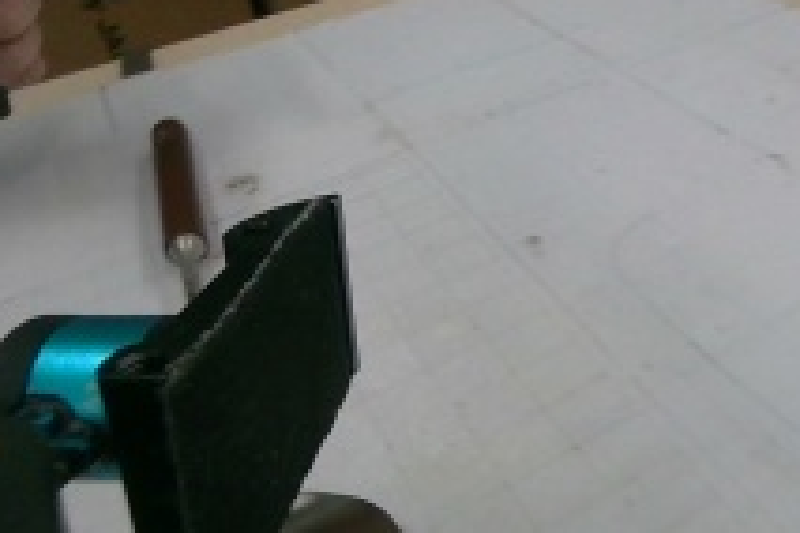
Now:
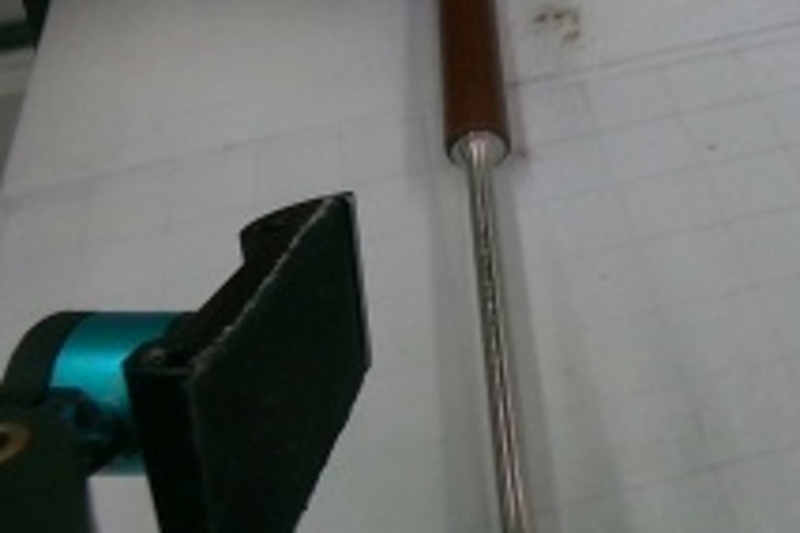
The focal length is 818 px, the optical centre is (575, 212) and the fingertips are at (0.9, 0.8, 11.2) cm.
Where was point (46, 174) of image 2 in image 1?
out of view
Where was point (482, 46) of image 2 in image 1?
[187, 199]
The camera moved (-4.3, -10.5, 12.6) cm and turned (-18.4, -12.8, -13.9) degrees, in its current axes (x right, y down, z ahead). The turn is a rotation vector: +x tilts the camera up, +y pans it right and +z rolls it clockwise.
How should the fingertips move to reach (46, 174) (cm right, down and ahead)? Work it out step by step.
In image 1: out of view, so can't triangulate
Depth by eye ≈ 23.3 cm
Right of the camera = (x − centre x) × depth ÷ focal length = (46 − 575) × 23.3 ÷ 818 = -15.1 cm
Down from the camera = (y − centre y) × depth ÷ focal length = (174 − 212) × 23.3 ÷ 818 = -1.1 cm
From the fingertips = (right, down, depth) − fingertips = (-15.1, -1.1, 23.3) − (0.9, 0.8, 11.2) = (-16.0, -1.9, 12.1) cm
Between the fingers? no
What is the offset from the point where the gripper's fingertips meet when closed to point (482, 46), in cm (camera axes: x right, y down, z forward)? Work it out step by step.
In image 1: (187, 199)
Lens distortion: small
With the camera's turn undone = (187, 199) rotated by (18.4, 12.8, 13.9) degrees = (419, -135)
Shift in y = -135 − 46 = -181 px
Pixels from centre = -135 − 212 = -347 px
Depth = (focal length × move down − pixels from centre × move ahead) ÷ shift = (818 × (-10.5) − (-347) × 12.6) ÷ (-181) = (-8589 − (-4372.2)) ÷ (-181) = -4216.8 ÷ (-181) = 23.3 cm
Right of the camera = (x − centre x) × depth ÷ focal length = (482 − 575) × 23.3 ÷ 818 = -2.6 cm
Down from the camera = (y − centre y) × depth ÷ focal length = (46 − 212) × 23.3 ÷ 818 = -4.7 cm
From the fingertips = (right, down, depth) − fingertips = (-2.6, -4.7, 23.3) − (0.9, 0.8, 11.2) = (-3.5, -5.5, 12.1) cm
Between the fingers? no
